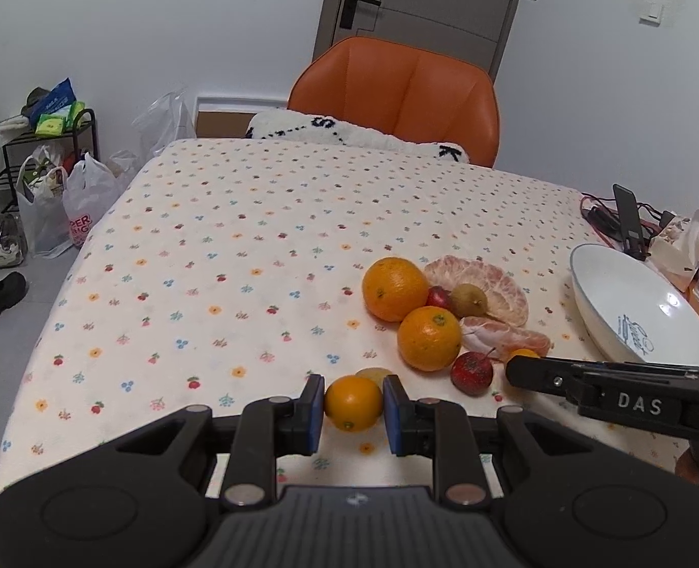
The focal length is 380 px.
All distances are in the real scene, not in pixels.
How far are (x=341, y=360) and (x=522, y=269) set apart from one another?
0.22 m

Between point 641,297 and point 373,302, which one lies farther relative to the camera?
point 641,297

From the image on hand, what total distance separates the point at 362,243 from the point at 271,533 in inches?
11.08

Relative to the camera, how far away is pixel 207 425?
0.294 ft

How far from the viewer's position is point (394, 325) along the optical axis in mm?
249

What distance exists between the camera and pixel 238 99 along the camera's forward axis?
4.929ft

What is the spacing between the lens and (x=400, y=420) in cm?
10.7

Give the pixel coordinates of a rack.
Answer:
(9,170)

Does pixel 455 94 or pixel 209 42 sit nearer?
pixel 455 94

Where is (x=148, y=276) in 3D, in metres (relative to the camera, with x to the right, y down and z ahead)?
(-0.142, -0.006, 0.240)

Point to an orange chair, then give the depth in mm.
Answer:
[401, 91], 801 mm

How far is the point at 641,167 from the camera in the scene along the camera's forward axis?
0.88 m

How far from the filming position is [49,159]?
1178 mm

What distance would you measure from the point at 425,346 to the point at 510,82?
176.0 cm

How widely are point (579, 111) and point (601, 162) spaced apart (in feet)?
0.77

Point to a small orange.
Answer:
(354, 402)

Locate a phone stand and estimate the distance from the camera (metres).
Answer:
(629, 219), 0.457 metres

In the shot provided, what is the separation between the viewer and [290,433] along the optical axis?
0.327 feet

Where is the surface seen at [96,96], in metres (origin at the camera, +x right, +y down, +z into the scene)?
(-1.170, -0.876, 1.298)

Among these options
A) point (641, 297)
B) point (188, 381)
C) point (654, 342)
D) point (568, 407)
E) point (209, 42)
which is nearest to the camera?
point (188, 381)

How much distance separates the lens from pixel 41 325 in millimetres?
994

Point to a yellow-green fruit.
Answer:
(372, 373)
